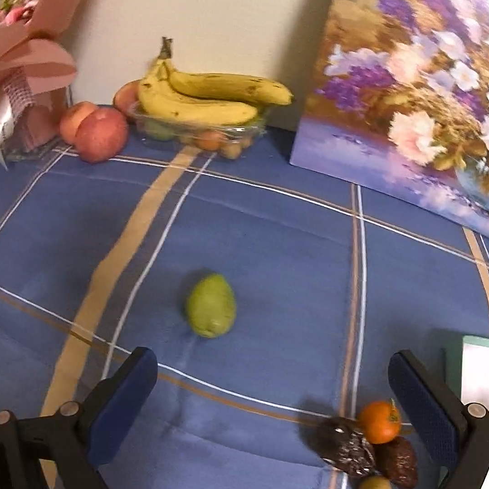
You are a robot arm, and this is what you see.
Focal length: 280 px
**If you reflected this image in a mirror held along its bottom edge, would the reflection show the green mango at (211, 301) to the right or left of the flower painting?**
Left.

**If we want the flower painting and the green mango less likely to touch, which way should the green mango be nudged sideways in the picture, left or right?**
Left.

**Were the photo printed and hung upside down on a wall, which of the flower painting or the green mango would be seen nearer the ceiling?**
The green mango.

